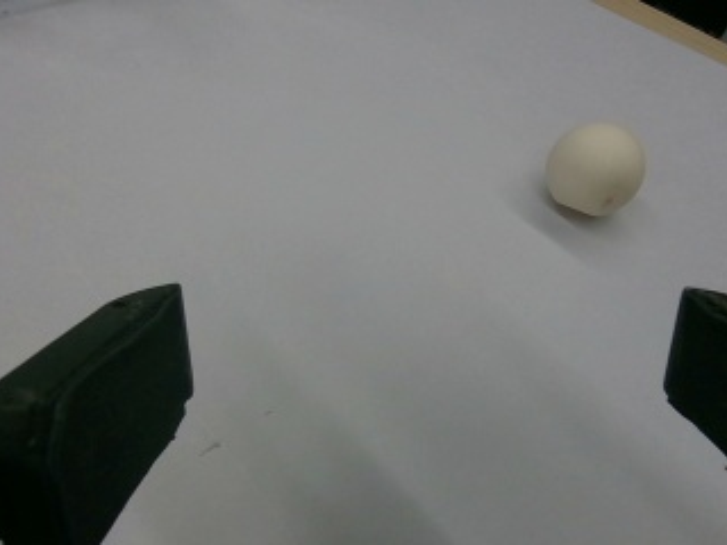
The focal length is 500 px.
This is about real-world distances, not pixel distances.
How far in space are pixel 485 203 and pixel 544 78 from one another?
0.12 metres

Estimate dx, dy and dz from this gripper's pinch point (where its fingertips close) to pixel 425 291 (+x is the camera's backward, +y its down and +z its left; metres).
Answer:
(-0.073, 0.001, -0.010)

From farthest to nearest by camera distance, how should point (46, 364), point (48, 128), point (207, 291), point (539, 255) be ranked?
1. point (48, 128)
2. point (539, 255)
3. point (207, 291)
4. point (46, 364)

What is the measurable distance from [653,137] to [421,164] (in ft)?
0.44

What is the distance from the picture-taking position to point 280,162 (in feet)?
0.72

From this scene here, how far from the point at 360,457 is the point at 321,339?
0.136 feet

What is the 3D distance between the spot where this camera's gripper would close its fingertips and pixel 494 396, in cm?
6.8

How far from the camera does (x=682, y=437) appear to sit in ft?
0.52

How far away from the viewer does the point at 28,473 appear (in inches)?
2.21

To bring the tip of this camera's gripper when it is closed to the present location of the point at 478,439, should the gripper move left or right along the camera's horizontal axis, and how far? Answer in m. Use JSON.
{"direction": "right", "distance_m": 0.022}

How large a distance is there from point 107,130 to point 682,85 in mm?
319

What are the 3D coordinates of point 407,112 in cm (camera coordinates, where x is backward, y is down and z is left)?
(-25.1, -8.2, -2.3)

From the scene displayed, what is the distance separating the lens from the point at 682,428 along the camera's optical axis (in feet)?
0.53

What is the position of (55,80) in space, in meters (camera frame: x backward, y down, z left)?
(-0.242, -0.092, 0.148)

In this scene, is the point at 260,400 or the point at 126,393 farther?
the point at 260,400

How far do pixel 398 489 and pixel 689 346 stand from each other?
0.09 metres

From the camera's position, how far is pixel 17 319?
16.6 cm

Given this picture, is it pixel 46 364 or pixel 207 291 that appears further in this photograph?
pixel 207 291

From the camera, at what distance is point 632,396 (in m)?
0.17

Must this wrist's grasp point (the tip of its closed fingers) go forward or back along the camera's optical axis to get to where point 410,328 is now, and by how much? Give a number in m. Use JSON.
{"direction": "forward", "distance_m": 0.063}

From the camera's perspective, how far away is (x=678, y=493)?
0.484 ft

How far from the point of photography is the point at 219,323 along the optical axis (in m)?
0.17

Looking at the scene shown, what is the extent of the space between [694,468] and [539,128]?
171mm

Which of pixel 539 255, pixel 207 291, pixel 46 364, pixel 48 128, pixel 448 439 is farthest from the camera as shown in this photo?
pixel 48 128

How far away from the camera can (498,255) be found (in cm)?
19.9

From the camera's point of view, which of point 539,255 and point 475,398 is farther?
point 539,255

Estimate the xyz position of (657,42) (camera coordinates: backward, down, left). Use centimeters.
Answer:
(-32.0, -15.5, -19.8)
